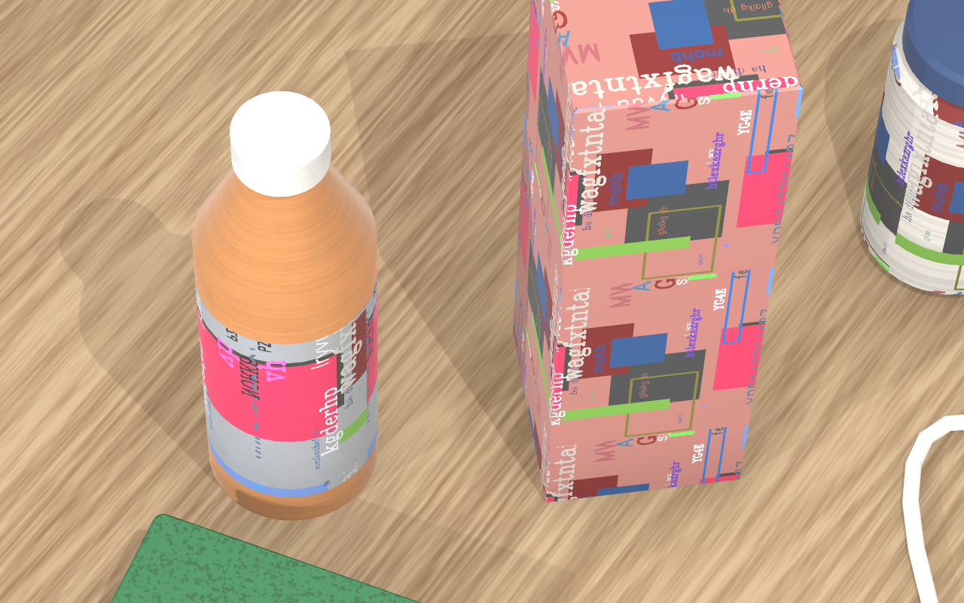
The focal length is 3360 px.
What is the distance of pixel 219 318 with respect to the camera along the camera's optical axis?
3.434 ft

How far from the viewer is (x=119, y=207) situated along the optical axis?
120.3cm

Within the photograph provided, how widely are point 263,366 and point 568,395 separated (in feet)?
0.332

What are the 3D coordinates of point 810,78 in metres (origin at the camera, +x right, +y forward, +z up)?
(0.122, 1.245, 0.082)

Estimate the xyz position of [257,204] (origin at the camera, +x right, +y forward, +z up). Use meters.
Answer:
(-0.067, 1.012, 0.029)

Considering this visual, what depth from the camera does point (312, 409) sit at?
1077mm

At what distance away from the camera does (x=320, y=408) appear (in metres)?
1.078

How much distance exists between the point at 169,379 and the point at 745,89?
281 mm

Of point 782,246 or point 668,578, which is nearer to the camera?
point 668,578

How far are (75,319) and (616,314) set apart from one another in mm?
223

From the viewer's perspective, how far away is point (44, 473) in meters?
1.138

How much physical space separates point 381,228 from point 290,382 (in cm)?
15.1

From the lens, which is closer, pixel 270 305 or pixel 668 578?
pixel 270 305

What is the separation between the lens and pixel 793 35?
4.123ft

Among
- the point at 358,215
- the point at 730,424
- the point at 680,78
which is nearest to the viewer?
the point at 680,78

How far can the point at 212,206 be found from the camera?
1.033 meters

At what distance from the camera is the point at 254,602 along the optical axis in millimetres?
1083
